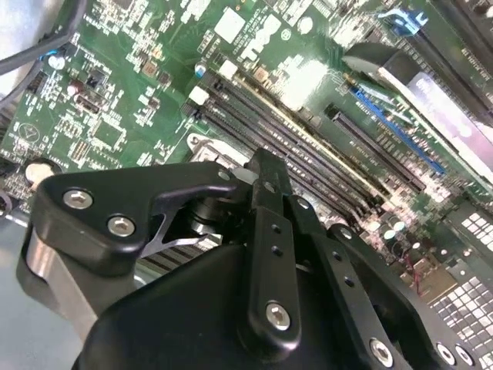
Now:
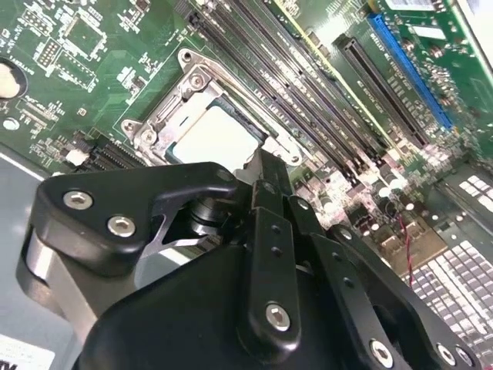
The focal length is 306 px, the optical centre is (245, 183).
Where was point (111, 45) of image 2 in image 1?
[130, 138]
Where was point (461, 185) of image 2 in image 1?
[463, 223]
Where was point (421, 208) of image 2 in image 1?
[428, 245]
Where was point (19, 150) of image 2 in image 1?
hidden
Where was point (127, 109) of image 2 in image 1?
hidden
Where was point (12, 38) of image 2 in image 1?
[50, 142]
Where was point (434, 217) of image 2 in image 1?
[442, 252]
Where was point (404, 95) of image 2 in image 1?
[395, 149]
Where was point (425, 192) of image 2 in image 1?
[431, 228]
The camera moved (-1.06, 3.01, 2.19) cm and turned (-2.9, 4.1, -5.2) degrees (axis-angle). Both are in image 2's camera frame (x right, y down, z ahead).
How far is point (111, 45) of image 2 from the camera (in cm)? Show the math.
Match in image 1: (130, 138)
Lens distortion: small
Without the rotation = (130, 138) rotated by (2.9, -4.1, 5.2) degrees = (109, 109)
Parallax in y = 109 − 45 = 64 px
Pixels from centre = 109 − 183 = -74 px
Depth = (focal length × move down − pixels from centre × move ahead) ÷ parallax = (306 × 3.01 − (-74) × 2.19) ÷ 64 = (921.06 − (-162.06)) ÷ 64 = 1083.12 ÷ 64 = 16.9 cm
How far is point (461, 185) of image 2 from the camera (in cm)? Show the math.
Match in image 1: (463, 223)
Lens distortion: small
Without the rotation = (463, 223) rotated by (2.9, -4.1, 5.2) degrees = (427, 223)
Parallax in y = 223 − 185 = 38 px
Pixels from centre = 223 − 183 = 40 px
Depth = (focal length × move down − pixels from centre × move ahead) ÷ parallax = (306 × 3.01 − 40 × 2.19) ÷ 38 = (921.06 − 87.6) ÷ 38 = 833.46 ÷ 38 = 21.9 cm
